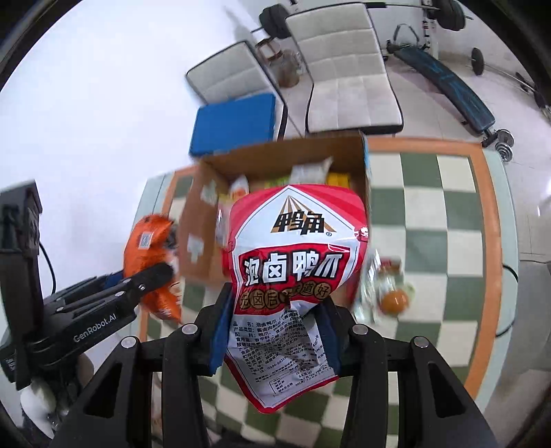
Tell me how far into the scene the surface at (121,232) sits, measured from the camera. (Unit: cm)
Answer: 69.0 centimeters
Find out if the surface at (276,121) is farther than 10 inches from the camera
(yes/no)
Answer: Yes
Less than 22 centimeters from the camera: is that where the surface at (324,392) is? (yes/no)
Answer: No
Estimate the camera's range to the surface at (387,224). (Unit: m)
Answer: 0.327 meters
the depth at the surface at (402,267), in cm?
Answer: 29.8 centimeters
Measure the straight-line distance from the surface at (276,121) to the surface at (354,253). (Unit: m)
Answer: 0.969 meters
